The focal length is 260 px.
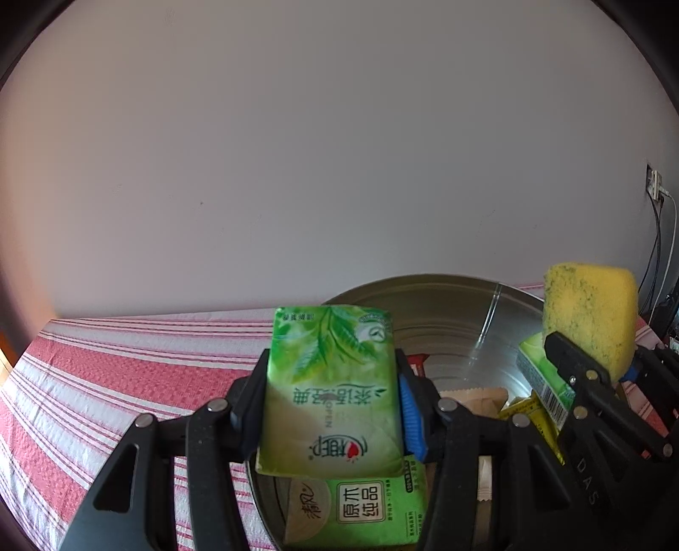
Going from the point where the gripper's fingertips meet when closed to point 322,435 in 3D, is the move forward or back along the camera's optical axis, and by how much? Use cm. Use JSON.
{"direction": "back", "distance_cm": 4.1}

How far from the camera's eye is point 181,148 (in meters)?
0.26

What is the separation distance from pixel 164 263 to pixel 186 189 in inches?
4.89

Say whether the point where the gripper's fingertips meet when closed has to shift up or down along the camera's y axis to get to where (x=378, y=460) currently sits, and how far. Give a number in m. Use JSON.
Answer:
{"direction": "down", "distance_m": 0.030}

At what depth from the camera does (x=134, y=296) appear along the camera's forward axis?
0.37m

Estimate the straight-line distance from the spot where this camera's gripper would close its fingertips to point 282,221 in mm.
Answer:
242

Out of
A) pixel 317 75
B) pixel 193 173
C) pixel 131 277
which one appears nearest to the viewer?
pixel 317 75

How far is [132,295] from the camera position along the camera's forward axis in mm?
365

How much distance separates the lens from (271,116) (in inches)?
10.09

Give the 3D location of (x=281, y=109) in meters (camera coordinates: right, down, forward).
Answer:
(-0.060, -0.217, 0.253)

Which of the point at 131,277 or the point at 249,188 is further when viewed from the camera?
the point at 131,277

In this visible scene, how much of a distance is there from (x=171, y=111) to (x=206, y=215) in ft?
0.54

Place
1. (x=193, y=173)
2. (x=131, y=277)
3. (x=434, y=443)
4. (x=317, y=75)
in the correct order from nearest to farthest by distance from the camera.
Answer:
(x=434, y=443) → (x=317, y=75) → (x=193, y=173) → (x=131, y=277)

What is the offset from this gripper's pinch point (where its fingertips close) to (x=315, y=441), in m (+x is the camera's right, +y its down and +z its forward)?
(-0.006, 0.024, -0.043)

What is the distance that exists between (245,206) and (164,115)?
0.607 ft

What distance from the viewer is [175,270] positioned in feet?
1.15

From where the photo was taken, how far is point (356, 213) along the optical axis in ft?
1.07

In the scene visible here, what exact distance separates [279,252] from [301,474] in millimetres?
302

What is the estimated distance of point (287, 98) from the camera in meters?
0.25

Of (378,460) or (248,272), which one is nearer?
(378,460)

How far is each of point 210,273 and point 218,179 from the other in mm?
139

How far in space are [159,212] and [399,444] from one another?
1.279 feet

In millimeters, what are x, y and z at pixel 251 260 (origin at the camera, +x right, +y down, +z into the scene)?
(-114, -42, 353)

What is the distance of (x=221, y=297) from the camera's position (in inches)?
14.90

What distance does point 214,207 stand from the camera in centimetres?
31.0

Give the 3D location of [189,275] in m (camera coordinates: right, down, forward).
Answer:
(-0.219, -0.023, 0.355)
